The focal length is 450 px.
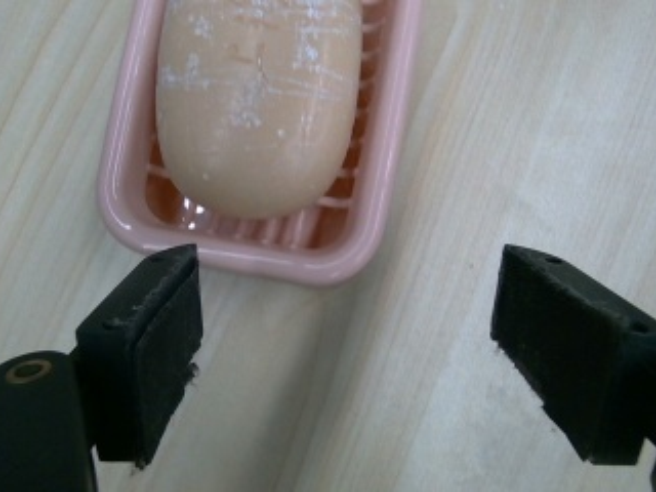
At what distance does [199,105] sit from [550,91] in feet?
0.403

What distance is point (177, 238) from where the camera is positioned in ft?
0.415

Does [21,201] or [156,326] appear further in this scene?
[21,201]

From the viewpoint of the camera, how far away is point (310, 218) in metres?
0.146

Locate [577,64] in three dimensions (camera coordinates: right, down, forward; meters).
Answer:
(0.089, -0.065, 0.162)

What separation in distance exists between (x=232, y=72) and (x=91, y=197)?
8.0 cm

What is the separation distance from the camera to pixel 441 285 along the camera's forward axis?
0.157 metres

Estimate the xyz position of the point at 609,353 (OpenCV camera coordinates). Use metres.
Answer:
(0.043, 0.017, 0.070)

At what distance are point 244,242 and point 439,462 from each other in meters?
0.101

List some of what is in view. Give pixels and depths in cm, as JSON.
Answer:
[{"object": "pale oval soap bar", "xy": [259, 105], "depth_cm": 11.5}]

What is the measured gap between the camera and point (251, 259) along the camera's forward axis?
0.410ft

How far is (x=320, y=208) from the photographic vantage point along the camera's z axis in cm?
14.6

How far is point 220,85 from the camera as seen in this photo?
11.5 cm

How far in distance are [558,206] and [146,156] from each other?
140mm

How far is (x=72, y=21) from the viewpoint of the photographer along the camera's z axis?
0.534 feet

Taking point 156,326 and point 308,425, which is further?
point 308,425

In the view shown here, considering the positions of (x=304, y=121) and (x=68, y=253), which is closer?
(x=304, y=121)

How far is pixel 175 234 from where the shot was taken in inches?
5.00
